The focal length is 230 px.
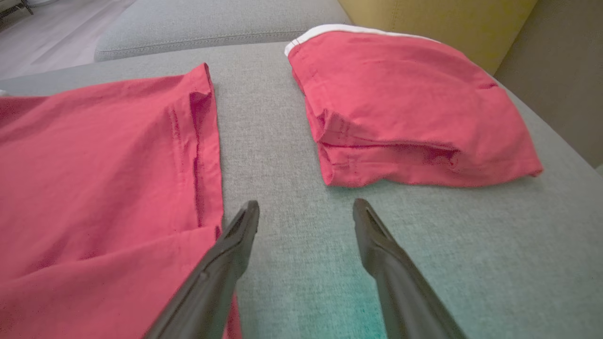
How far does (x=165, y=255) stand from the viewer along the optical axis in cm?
11.0

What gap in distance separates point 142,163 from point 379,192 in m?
0.16

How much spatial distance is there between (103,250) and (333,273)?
12.3cm

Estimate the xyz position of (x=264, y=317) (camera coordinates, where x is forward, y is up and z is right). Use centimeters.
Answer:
(11.2, -6.3, -1.8)

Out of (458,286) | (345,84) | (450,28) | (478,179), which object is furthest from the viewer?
(450,28)

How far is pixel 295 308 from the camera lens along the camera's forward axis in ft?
0.37

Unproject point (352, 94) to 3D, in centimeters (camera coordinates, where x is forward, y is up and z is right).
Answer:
(16.2, 6.6, 3.6)

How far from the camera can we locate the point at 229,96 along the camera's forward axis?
0.692 feet

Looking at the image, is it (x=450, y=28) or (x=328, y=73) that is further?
(x=450, y=28)

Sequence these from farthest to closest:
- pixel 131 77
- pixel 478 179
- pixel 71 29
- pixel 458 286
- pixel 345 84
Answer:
pixel 71 29 > pixel 131 77 > pixel 345 84 > pixel 478 179 > pixel 458 286

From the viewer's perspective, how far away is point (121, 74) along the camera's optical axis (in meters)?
0.25

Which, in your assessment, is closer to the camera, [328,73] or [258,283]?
[258,283]

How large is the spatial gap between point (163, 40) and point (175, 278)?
1.612ft

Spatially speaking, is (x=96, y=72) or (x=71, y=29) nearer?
(x=96, y=72)

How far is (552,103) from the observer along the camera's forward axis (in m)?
0.41

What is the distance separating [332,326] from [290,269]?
3.4cm

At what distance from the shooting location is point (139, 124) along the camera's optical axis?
0.585 feet

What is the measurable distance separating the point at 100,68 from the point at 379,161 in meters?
0.34

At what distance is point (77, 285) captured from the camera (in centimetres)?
10.1

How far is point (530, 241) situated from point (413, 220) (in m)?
0.07

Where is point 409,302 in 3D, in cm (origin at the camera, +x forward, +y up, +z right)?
(6.1, -3.1, 2.9)

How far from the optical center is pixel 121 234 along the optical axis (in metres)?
0.13

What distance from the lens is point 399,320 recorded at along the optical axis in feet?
0.20
